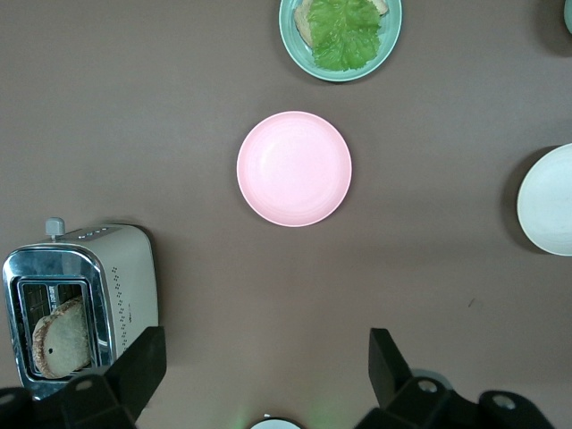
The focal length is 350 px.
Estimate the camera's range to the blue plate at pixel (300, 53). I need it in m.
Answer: About 0.575 metres.
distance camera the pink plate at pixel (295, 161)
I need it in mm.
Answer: About 618 millimetres.
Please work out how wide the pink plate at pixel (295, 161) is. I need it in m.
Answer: About 0.199 metres.
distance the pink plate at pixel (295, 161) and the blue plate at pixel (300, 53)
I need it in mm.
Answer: About 179 millimetres.
